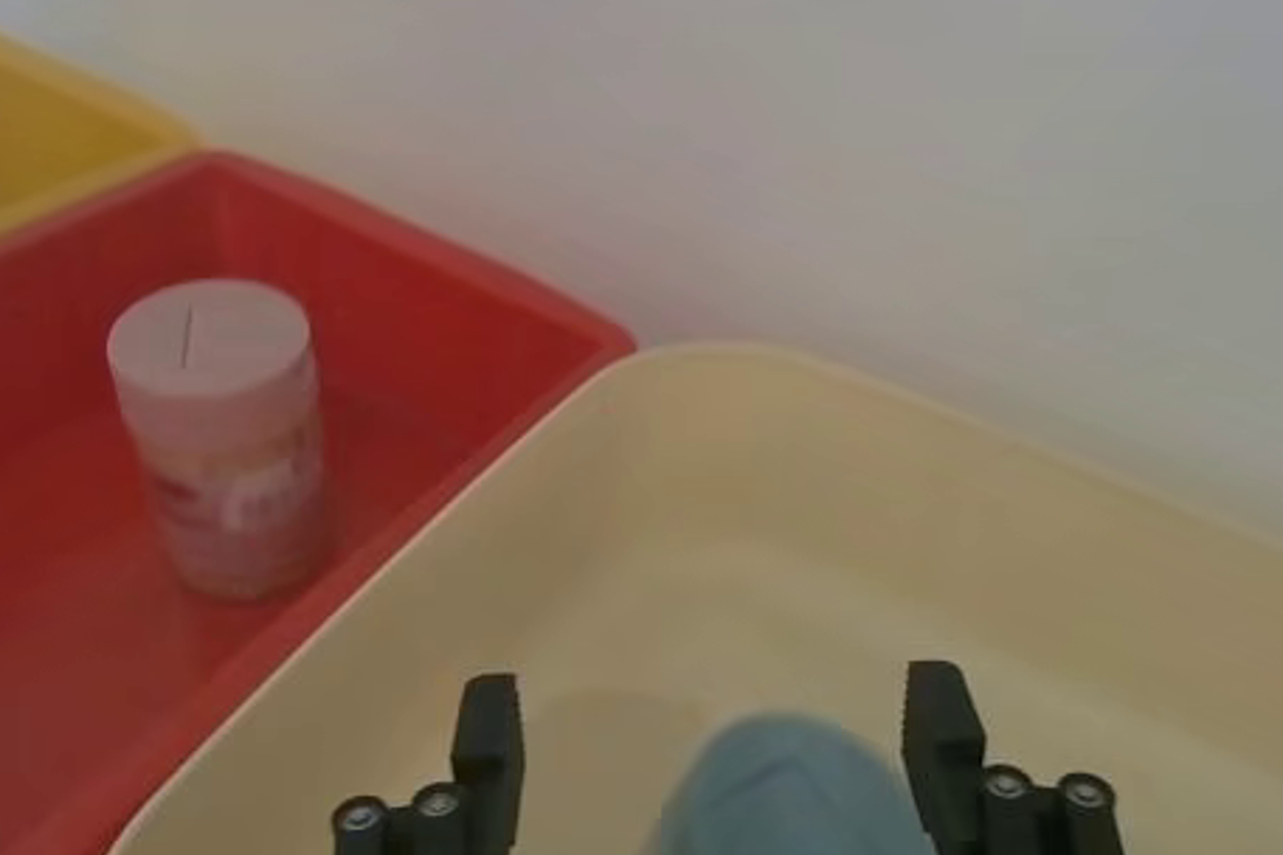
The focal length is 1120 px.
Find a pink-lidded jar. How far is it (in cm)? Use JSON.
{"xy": [215, 367], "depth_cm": 28.0}
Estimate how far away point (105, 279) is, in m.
0.361
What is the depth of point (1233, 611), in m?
0.304
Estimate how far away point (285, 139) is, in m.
0.481
